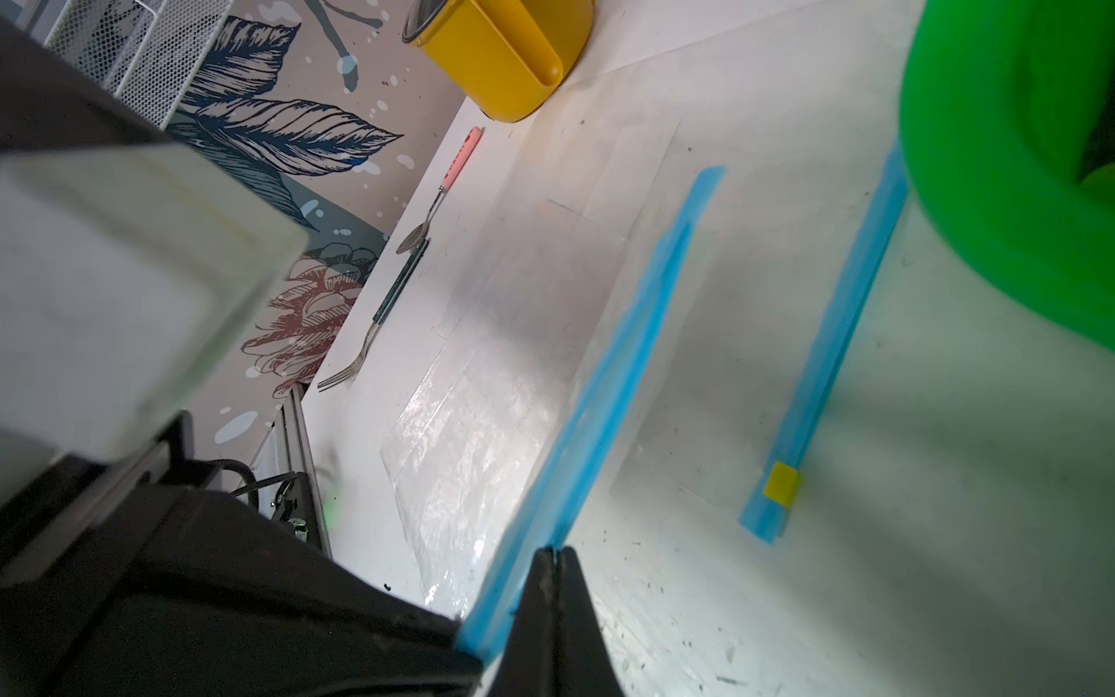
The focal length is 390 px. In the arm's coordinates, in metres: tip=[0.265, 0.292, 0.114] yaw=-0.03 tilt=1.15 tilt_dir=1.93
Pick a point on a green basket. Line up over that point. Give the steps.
Green basket: at (1012, 64)
Going straight down, the gripper lands at: (714, 582)
Offset right in the image ≈ 0.116 m
Offset up in the image ≈ 0.084 m
Image right, in the arm's axes = (cos(yaw), sin(yaw)) = (cos(-0.03), sin(-0.03)) = (1.000, -0.030)
Image up, in the arm's axes = (-sin(yaw), cos(yaw)) = (0.030, 1.000)
Move = offset right · image right + offset up · image up = 0.116 · (1.000, -0.030) + 0.084 · (0.030, 1.000) = (0.119, 0.081) m
New position = tip + move = (0.265, 0.292) + (0.119, 0.081) = (0.384, 0.373) m
Length of the move = √(0.119² + 0.081²) = 0.144 m
Already lined up (within 0.02 m)? 0.144 ≥ 0.02, so no
